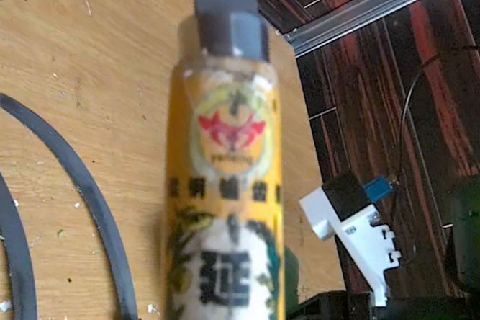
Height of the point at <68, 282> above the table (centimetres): 0.0
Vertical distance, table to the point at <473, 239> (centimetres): 21.8
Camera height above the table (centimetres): 24.8
